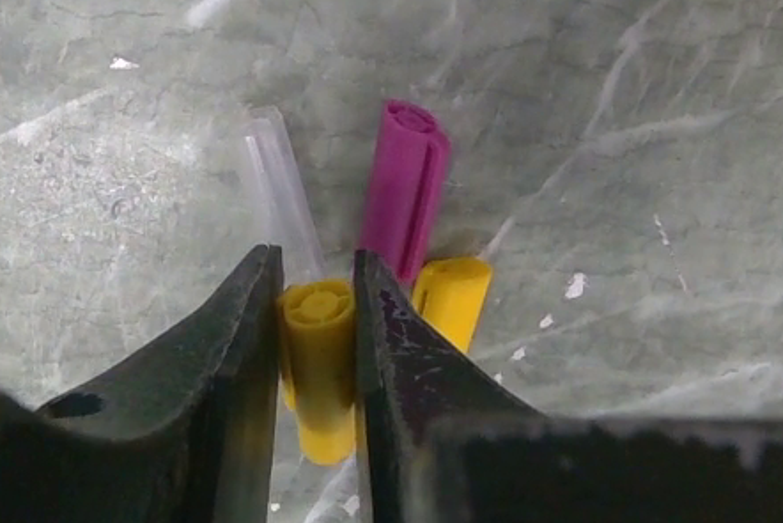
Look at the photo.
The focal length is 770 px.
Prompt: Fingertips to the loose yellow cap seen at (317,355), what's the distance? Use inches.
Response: 1.1 inches.

